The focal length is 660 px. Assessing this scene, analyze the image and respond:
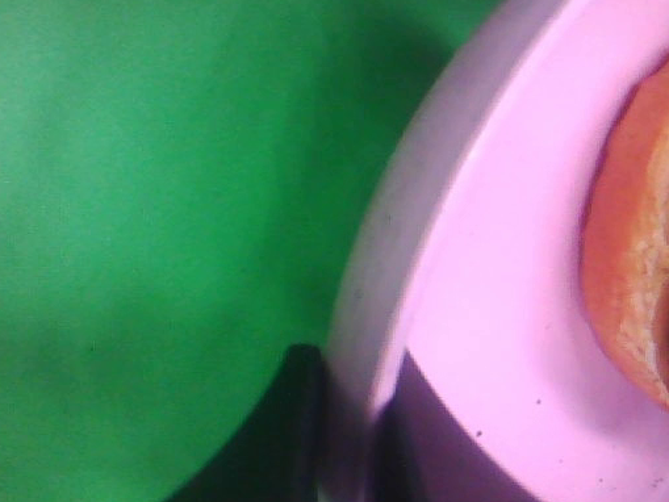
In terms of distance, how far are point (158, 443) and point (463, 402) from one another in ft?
0.39

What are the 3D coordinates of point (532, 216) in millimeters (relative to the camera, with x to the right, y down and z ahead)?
(43, -8, 141)

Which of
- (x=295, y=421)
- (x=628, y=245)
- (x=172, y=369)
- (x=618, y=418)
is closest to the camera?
(x=295, y=421)

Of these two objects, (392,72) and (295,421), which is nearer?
(295,421)

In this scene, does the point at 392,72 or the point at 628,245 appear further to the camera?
the point at 392,72

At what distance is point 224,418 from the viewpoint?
0.760ft

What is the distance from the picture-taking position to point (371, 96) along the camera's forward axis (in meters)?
0.23

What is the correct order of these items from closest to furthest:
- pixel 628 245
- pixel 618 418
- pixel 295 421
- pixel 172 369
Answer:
pixel 295 421
pixel 628 245
pixel 618 418
pixel 172 369

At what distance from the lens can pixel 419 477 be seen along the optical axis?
0.256ft

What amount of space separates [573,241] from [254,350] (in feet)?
0.40

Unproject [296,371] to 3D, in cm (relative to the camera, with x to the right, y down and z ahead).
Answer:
(-0.6, 1.9, 10.5)

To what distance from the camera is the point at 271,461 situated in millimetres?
79

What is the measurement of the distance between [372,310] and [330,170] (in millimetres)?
143

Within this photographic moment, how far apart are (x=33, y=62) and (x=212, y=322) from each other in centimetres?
9.5

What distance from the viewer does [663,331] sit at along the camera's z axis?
0.15 meters

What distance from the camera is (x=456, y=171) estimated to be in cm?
8.5

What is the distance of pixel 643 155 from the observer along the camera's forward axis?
0.460 ft

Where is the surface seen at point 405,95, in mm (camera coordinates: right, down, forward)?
(27, -59, 246)

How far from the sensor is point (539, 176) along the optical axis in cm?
13.8

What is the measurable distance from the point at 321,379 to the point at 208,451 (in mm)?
143

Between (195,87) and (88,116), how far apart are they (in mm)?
31

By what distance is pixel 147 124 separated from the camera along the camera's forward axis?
0.601 feet
